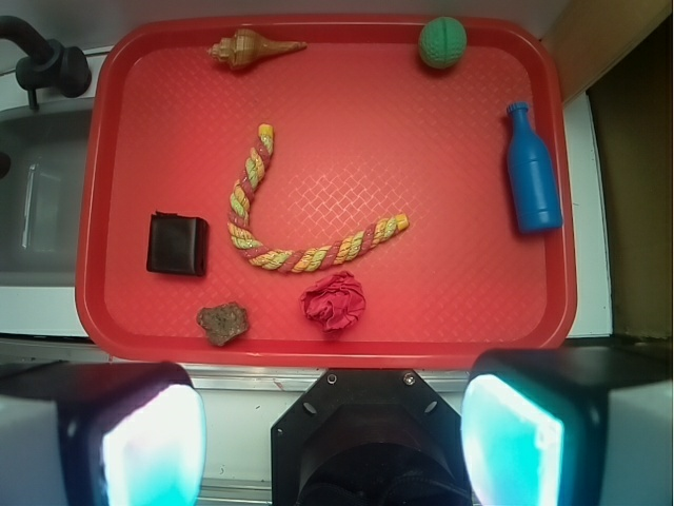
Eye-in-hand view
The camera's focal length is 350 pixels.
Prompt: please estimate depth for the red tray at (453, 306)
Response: I'd estimate 0.285 metres.

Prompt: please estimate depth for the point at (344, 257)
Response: I'd estimate 0.283 metres.

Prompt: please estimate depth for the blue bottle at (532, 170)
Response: I'd estimate 0.268 metres.

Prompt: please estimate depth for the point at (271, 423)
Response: I'd estimate 0.285 metres.

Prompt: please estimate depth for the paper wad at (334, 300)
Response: I'd estimate 0.265 metres.

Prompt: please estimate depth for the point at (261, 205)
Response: I'd estimate 0.295 metres.

